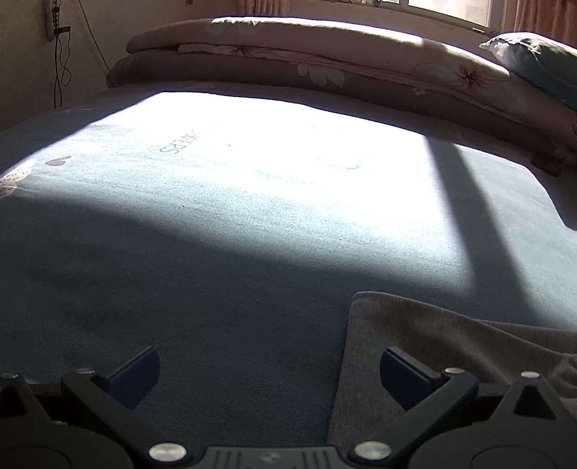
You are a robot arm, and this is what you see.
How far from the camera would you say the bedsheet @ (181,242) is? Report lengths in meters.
0.277 meters
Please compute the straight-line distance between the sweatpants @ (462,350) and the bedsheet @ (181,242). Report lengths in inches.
8.8 inches
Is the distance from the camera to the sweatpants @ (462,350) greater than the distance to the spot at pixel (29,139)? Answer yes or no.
No
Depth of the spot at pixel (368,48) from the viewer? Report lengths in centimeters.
79.8 centimeters
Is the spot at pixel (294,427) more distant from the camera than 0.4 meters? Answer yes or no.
No
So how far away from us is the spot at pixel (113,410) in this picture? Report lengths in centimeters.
6.8 centimeters
